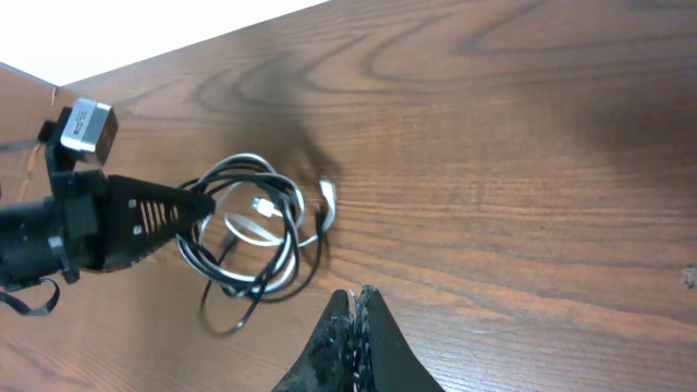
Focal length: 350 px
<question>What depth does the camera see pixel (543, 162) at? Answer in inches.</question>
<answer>11.1 inches.</answer>
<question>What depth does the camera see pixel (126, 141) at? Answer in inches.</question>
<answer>23.6 inches.</answer>
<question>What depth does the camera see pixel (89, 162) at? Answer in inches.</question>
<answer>11.0 inches.</answer>
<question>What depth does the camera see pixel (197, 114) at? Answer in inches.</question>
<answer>20.4 inches.</answer>
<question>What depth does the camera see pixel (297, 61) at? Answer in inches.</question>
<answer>17.4 inches.</answer>
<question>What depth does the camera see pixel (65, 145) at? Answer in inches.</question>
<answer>10.1 inches.</answer>
